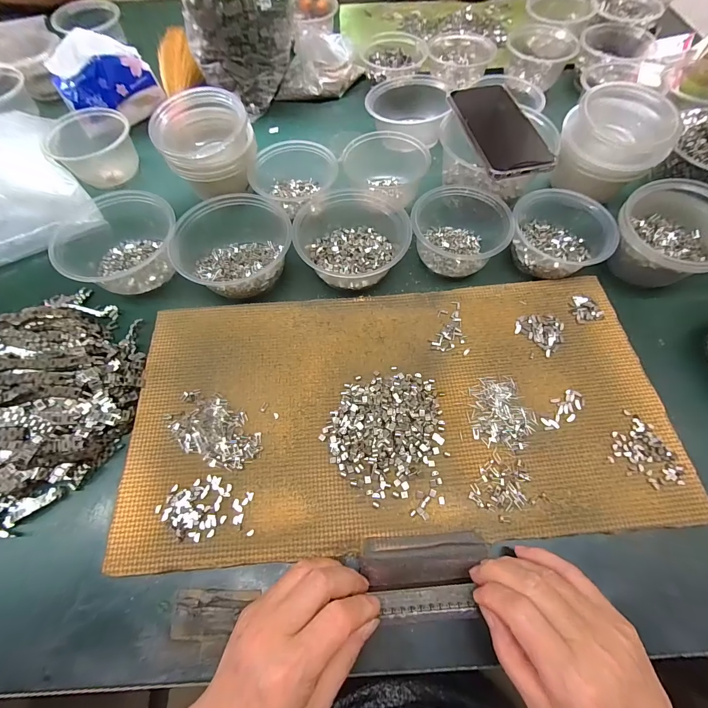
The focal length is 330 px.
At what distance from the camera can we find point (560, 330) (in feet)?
1.210

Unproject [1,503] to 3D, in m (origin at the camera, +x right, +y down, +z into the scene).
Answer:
(-0.320, 0.135, 0.302)

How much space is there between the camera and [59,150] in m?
0.478

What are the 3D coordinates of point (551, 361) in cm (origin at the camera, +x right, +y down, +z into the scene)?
(21.2, 0.8, 35.7)

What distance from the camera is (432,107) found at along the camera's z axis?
1.723 ft

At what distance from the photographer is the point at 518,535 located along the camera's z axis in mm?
287

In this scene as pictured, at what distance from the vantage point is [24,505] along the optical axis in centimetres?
30.2

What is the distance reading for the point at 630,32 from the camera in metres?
0.553

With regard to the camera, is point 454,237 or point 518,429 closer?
point 518,429

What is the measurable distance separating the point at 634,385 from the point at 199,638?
46.0 centimetres

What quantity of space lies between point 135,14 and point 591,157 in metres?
1.248

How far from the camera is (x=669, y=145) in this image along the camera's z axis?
0.394 m

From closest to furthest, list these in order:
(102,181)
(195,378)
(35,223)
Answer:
(195,378)
(35,223)
(102,181)

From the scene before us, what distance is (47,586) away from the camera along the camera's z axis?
0.281 meters

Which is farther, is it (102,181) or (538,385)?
(102,181)

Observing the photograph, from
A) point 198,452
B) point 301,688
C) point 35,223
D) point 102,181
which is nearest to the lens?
point 301,688

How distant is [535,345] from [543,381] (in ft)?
0.138

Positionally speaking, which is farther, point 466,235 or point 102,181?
point 102,181

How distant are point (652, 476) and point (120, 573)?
47.3 centimetres

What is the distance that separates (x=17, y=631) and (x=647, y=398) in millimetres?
601

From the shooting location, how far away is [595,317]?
37.8 cm

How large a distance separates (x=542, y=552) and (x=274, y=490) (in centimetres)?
22.7

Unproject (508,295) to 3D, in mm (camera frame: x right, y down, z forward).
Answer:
(184, -70, 397)
